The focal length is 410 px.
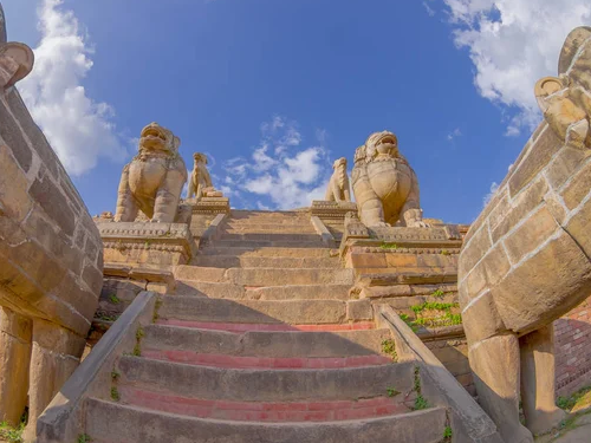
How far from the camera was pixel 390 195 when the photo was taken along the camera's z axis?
6689 millimetres

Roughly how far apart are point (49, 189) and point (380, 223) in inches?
178

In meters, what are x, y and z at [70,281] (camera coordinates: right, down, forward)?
(-1.87, 0.50, 3.36)

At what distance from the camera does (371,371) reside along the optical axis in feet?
10.8

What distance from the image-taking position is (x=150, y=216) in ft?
23.0

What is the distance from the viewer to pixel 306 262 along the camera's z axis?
5892mm

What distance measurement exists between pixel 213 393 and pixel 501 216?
8.42 ft

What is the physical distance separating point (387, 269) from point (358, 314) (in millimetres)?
1166

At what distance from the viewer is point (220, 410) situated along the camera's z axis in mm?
2932

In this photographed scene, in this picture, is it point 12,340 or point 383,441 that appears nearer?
point 383,441

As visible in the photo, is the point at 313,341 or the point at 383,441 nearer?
the point at 383,441

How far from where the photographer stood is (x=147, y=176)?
21.1 feet

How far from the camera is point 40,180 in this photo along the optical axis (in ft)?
9.82

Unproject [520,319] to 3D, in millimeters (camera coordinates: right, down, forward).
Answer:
(1653, 722, 3117)

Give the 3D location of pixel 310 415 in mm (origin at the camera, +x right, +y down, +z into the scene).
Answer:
(104, 1400, 2996)

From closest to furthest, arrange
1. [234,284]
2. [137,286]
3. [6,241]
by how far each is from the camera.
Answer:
1. [6,241]
2. [137,286]
3. [234,284]

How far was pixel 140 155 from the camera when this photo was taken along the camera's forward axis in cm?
661

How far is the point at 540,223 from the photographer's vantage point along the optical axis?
110 inches

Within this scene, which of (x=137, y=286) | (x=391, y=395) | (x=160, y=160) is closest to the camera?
(x=391, y=395)

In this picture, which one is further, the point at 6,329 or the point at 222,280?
the point at 222,280

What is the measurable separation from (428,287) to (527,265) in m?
1.81

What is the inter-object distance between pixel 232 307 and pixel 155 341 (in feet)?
2.95

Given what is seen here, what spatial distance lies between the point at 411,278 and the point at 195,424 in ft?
9.39
